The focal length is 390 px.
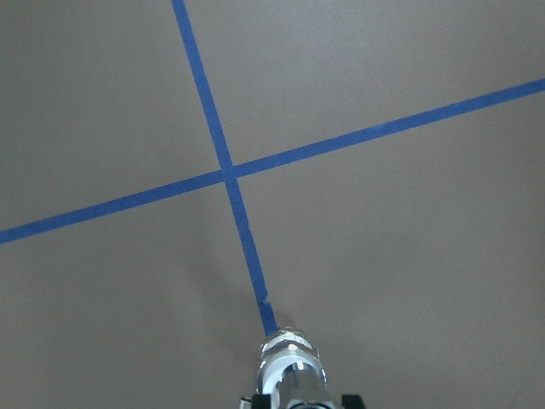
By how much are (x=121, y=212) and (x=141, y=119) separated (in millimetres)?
75

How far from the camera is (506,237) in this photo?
1.011ft

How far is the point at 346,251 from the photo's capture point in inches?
12.05

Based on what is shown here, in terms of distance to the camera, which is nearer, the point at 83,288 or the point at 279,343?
the point at 279,343

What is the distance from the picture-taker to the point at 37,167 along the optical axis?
30.7cm

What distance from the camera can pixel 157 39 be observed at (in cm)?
31.6

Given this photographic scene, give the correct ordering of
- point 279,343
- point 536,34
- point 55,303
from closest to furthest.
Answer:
1. point 279,343
2. point 55,303
3. point 536,34

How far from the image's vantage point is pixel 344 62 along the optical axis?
1.041ft

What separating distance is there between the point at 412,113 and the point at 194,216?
191 millimetres

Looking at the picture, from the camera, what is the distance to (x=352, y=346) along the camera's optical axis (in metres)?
0.30

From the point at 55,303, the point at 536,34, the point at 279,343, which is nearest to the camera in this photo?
the point at 279,343

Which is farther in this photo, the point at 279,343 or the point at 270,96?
the point at 270,96

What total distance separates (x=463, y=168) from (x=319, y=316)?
0.16 metres

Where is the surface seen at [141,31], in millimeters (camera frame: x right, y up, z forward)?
(-106, 139, 317)

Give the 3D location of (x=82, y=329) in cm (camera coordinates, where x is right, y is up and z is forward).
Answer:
(-14.5, -9.6, 29.8)

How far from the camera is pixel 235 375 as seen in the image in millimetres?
297

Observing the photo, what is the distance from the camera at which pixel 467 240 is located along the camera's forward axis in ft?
1.01

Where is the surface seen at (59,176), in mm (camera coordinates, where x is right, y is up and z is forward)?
(-167, 21, 307)

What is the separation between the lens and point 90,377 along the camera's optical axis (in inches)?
11.63

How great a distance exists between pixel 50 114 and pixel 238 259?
18.8 centimetres

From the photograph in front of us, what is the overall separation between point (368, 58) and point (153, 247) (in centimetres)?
22.8

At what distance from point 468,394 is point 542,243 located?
0.13m

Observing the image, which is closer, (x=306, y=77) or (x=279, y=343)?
(x=279, y=343)
